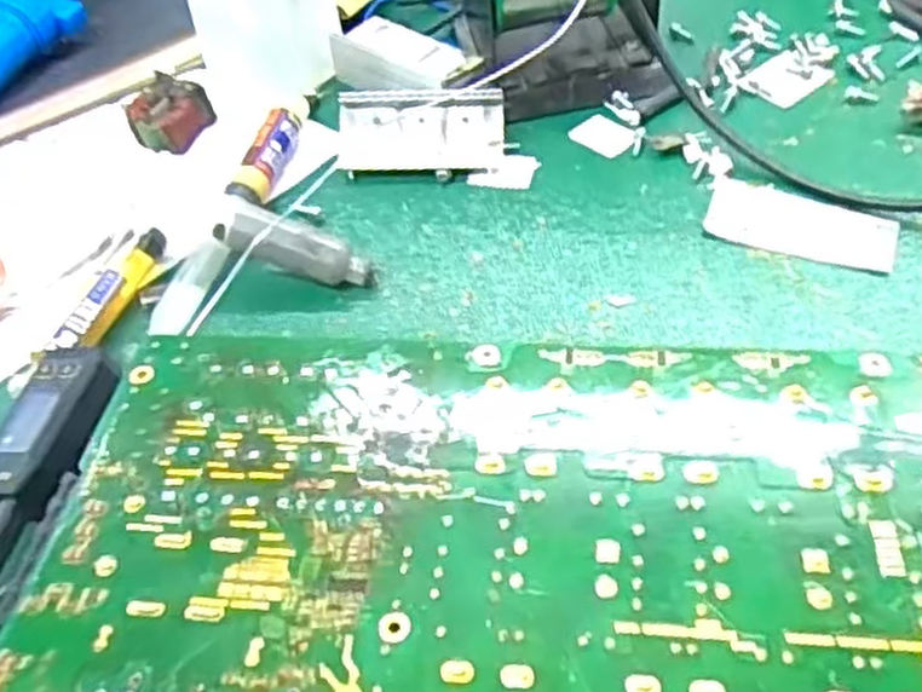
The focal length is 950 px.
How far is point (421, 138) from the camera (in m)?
0.403
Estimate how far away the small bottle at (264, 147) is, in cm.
41.2
